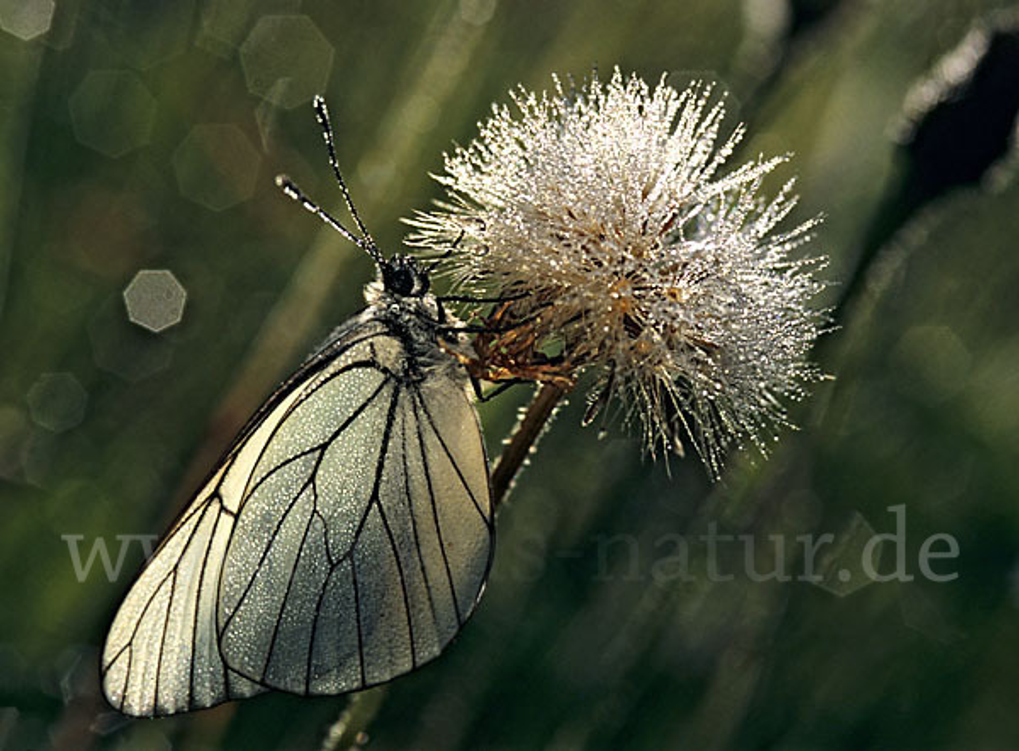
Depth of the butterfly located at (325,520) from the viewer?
11.7 centimeters
